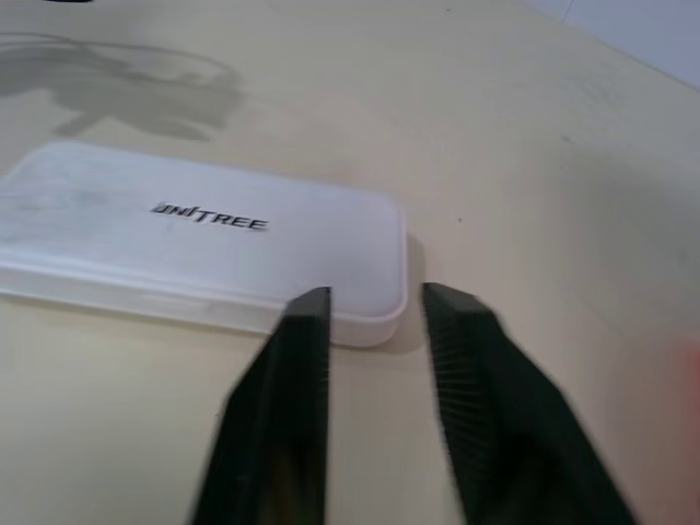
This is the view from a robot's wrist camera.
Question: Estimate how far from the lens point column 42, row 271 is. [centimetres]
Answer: 15.8 centimetres

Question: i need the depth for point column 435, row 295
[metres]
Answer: 0.090 metres

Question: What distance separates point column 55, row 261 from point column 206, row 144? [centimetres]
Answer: 14.0 centimetres

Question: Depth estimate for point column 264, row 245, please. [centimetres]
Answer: 17.7 centimetres

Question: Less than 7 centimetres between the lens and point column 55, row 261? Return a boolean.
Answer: False

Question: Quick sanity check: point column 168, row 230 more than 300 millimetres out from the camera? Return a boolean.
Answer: False

